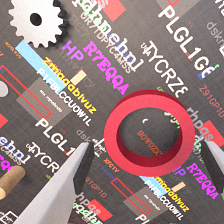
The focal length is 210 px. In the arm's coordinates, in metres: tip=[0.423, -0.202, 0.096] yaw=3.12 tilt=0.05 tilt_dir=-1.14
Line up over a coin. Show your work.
Coin: at (0, 88)
Where the gripper would land: (147, 102)
Offset right in the image ≈ -0.173 m
Offset up in the image ≈ 0.010 m
Image right, in the arm's axes = (cos(yaw), sin(yaw)) = (cos(3.12), sin(3.12)) = (-1.000, 0.022)
Image up, in the arm's axes = (-sin(yaw), cos(yaw)) = (-0.022, -1.000)
Move = offset right × image right + offset up × image up = -0.173 × (-1.000, 0.022) + 0.010 × (-0.022, -1.000) = (0.173, -0.014) m
Target = tip + move = (0.423, -0.202) + (0.173, -0.014) = (0.596, -0.216) m
Length of the move = √(0.173² + (-0.014)²) = 0.174 m
Lined up to begin with (within 0.02 m)? 0.174 ≥ 0.02, so no
